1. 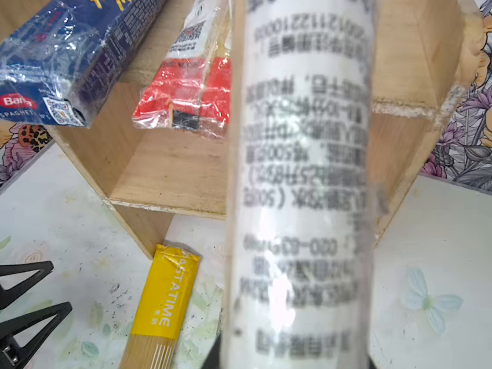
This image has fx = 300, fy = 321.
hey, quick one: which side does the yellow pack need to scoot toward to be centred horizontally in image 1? right
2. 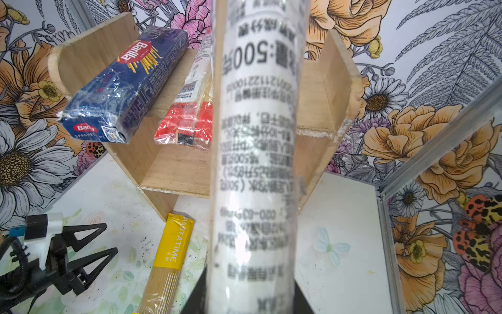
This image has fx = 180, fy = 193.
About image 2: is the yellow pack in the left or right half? left
